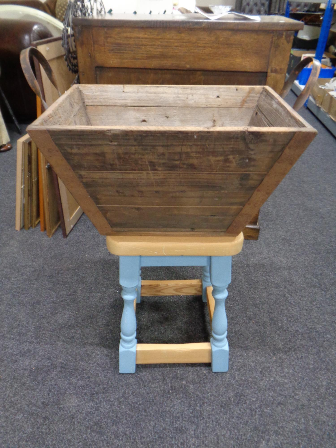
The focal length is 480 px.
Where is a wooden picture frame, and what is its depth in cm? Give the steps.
Pixel: (50, 97)
Edge pixels: (50, 38), (67, 234)
Size in pixels = √((67 − 50)² + (234 − 38)²) = 197 px
Actual size ≈ 66.0 cm
Depth = focal length × actual size ÷ size in pixels = 480 × 66.0 ÷ 197 = 160.8 cm
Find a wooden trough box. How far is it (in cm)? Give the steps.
Pixel: (170, 154)
Edge pixels: (40, 149), (300, 154)
Size in pixels = √((300 − 40)² + (154 − 149)²) = 260 px
Actual size ≈ 50.1 cm
Depth = focal length × actual size ÷ size in pixels = 480 × 50.1 ÷ 260 = 92.5 cm
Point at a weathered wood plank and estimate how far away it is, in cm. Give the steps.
Pixel: (171, 150)
Edge pixels: (54, 143), (282, 150)
Size in pixels = √((282 − 54)² + (150 − 143)²) = 228 px
Actual size ≈ 40.8 cm
Depth = focal length × actual size ÷ size in pixels = 480 × 40.8 ÷ 228 = 85.9 cm
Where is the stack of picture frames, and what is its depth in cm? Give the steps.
Pixel: (34, 164)
Edge pixels: (42, 230), (50, 38)
Size in pixels = √((50 − 42)² + (230 − 38)²) = 192 px
Actual size ≈ 65.4 cm
Depth = focal length × actual size ÷ size in pixels = 480 × 65.4 ÷ 192 = 163.5 cm
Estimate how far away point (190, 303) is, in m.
1.386
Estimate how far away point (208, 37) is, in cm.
135.7
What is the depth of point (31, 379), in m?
1.155
